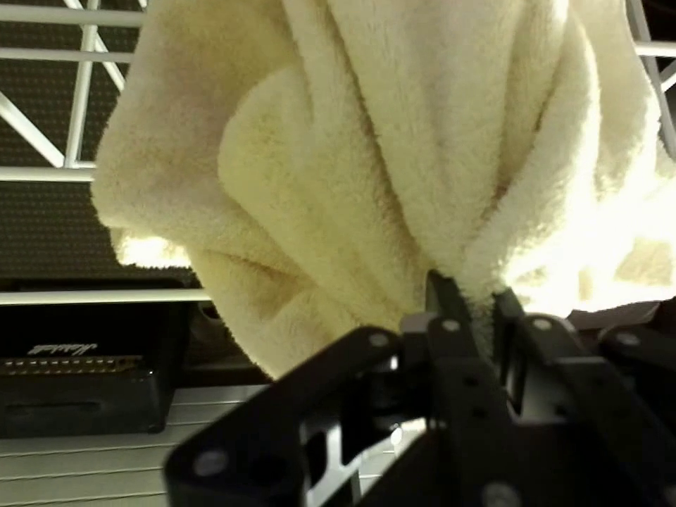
**what depth is the surface at <410, 370> at**
approx. 0.12 m

**From the camera, how far is the surface at <55, 456>?**
approx. 1.38 m

**Work out how far the surface at <64, 439> is from the surface at <55, 456>.**
approx. 0.05 m

**Give me the depth of the surface at <150, 375>.**
approx. 1.26 m

**For the log: distance between the surface at <150, 375> and the surface at <410, 370>?**
approx. 1.26 m

